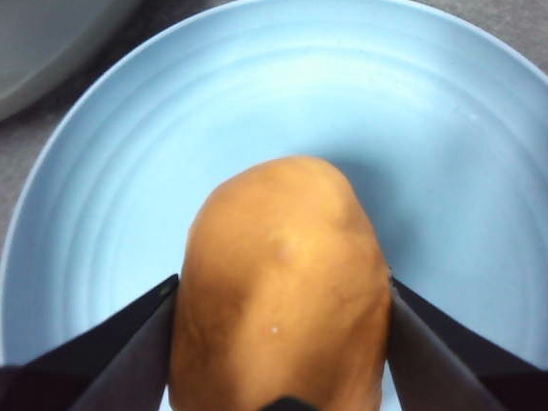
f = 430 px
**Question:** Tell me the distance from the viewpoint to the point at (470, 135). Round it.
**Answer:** That's 6 inches.

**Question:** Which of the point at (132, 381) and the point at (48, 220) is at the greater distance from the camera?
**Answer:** The point at (48, 220) sits farther back.

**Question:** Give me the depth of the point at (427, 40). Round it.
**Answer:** Roughly 6 inches from the viewpoint.

